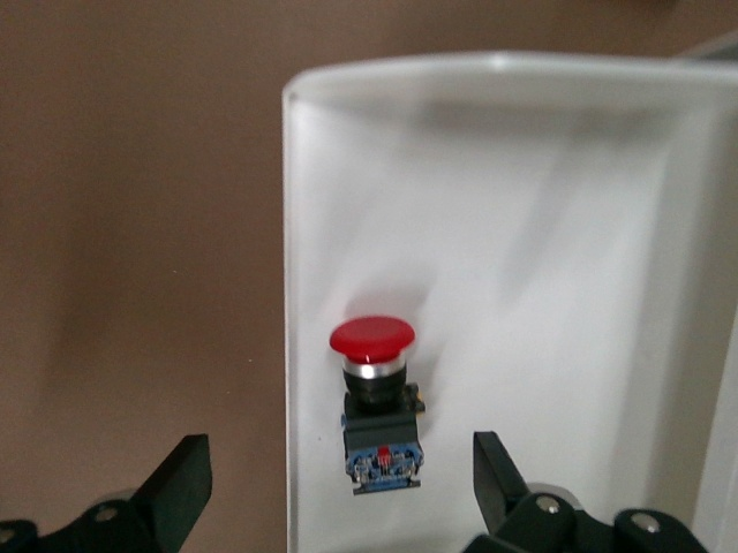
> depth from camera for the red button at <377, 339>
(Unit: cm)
About 21.1 cm.
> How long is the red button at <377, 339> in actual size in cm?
Roughly 4.0 cm at its longest.
